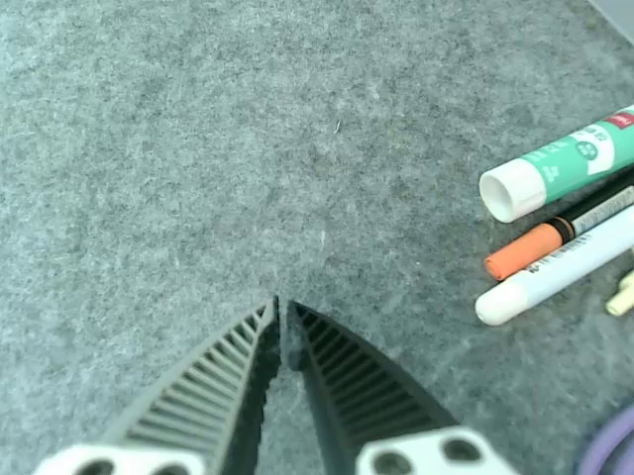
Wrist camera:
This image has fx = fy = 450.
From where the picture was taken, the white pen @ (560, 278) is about 0.148 meters away.
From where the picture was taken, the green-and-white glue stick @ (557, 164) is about 0.153 meters away.
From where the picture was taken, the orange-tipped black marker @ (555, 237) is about 0.154 meters away.
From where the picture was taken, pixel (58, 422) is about 0.144 meters away.
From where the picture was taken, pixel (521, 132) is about 0.175 meters away.
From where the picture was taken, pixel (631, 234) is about 0.153 meters away.
